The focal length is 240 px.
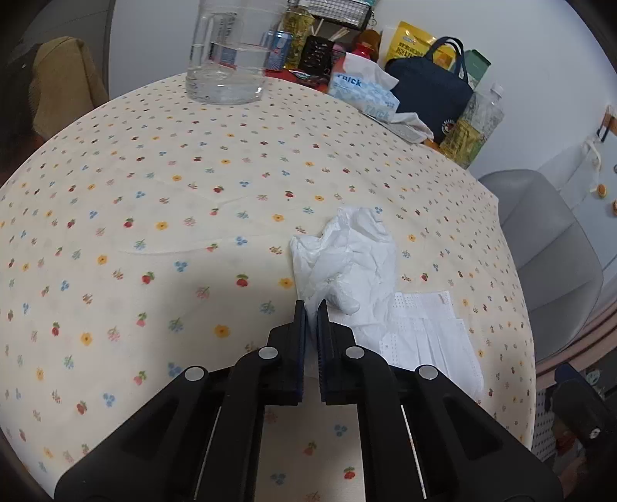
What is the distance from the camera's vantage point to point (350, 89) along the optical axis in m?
0.362

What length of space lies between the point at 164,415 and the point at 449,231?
0.950 ft

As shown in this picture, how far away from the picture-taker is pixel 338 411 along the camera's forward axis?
10.0 centimetres

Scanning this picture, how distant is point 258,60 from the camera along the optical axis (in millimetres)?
238

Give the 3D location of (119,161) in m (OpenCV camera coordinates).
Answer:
(-0.168, -0.076, 0.151)

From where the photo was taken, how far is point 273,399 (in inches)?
2.57

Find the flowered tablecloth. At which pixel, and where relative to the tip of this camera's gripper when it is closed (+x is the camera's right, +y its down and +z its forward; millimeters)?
(154,232), offset (-97, -44, -3)

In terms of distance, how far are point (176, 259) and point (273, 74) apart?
0.527m

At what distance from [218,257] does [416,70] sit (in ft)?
1.858

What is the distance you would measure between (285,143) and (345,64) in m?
0.285

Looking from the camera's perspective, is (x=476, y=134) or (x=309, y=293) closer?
(x=309, y=293)

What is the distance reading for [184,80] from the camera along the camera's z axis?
0.296 meters

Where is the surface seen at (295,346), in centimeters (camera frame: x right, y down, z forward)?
(-0.5, 3.7, 8.4)

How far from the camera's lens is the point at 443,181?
32.4cm

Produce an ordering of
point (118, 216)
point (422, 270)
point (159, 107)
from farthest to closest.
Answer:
point (159, 107), point (422, 270), point (118, 216)

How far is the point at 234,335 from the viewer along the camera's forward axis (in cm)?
11.0

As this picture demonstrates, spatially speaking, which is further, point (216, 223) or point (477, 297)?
point (477, 297)

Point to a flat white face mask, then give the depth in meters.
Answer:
[424,340], 0.141 meters

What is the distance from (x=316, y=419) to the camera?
95 millimetres

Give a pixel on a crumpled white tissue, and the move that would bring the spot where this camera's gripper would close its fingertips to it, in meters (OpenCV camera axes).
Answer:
[347, 263], offset (0.024, -0.025, 0.014)
